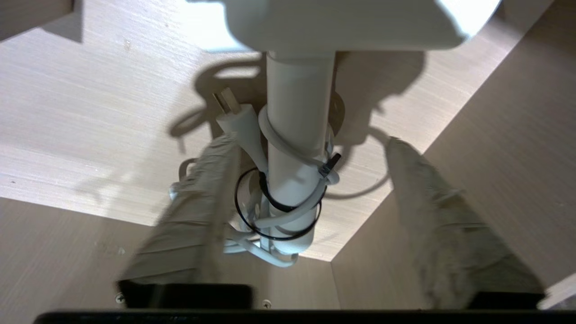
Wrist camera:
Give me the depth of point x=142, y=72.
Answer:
Roughly 17.9 cm from the viewpoint.
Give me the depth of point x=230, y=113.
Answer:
Roughly 18.2 cm from the viewpoint.
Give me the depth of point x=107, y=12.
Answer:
Roughly 15.8 cm from the viewpoint.
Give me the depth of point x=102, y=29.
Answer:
Roughly 16.2 cm from the viewpoint.
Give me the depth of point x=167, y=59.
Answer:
Roughly 17.6 cm from the viewpoint.
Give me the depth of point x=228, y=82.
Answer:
Roughly 18.7 cm from the viewpoint.
